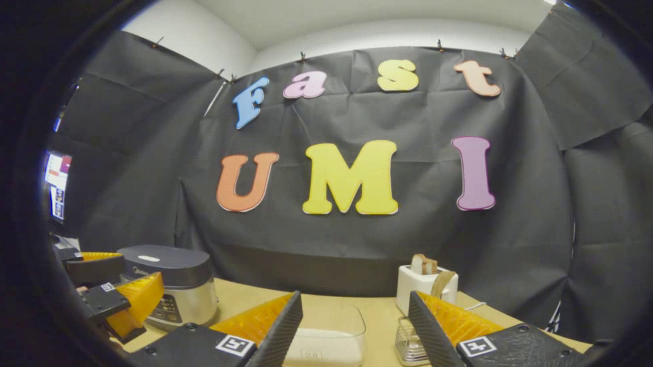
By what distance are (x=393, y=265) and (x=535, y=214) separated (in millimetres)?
577

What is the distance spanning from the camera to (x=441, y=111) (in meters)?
0.78

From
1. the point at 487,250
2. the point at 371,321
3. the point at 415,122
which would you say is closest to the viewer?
the point at 371,321

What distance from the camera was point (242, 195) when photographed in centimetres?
90.0

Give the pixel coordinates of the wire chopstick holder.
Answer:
(405,348)

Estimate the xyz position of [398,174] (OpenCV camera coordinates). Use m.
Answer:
(0.249, -0.041, 0.736)

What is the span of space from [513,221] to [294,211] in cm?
80.7

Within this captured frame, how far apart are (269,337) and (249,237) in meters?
0.81

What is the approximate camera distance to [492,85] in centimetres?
72.9

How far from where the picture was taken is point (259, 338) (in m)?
0.07

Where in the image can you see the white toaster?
(421, 288)

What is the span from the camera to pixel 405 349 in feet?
0.82

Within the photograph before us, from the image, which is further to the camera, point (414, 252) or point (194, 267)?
point (414, 252)

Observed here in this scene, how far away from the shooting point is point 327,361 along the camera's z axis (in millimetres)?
243

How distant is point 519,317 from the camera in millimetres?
396

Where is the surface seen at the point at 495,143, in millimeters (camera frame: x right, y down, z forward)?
(624, -204, 641)

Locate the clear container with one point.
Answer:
[331, 338]

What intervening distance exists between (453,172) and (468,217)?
0.595 feet

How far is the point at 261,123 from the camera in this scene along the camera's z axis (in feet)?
3.44
